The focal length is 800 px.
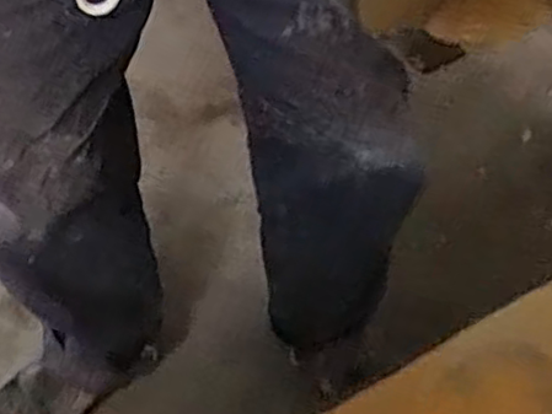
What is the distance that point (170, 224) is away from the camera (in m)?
1.218

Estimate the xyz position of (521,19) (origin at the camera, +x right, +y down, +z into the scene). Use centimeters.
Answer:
(8.0, -6.2, 26.7)

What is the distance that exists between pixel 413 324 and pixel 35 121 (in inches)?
35.51

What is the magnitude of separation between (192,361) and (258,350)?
92 millimetres

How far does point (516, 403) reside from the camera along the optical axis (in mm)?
323

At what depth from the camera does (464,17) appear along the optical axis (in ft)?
0.887

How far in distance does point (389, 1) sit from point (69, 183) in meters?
0.451

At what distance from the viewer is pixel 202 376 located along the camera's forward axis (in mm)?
1043

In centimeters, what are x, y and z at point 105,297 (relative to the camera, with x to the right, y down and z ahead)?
(-17.8, 9.5, 82.1)

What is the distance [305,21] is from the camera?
0.634 meters

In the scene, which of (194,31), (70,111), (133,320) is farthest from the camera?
(194,31)

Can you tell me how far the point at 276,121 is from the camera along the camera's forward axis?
29.60 inches

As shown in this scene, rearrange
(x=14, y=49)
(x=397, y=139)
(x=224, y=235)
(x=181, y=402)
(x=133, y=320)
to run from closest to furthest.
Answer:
(x=14, y=49)
(x=397, y=139)
(x=133, y=320)
(x=181, y=402)
(x=224, y=235)

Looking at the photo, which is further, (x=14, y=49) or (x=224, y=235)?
(x=224, y=235)

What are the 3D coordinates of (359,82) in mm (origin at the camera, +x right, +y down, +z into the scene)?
(69, -103, 667)

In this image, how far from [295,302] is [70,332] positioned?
260mm

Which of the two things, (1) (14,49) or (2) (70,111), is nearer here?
(1) (14,49)

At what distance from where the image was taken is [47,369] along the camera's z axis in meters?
0.914

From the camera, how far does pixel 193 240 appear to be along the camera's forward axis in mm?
1182

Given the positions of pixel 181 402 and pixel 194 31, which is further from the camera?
pixel 194 31

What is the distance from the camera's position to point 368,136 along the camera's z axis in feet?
2.350

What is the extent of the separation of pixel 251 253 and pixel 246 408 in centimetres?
22.3

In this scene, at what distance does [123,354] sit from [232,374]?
0.188m
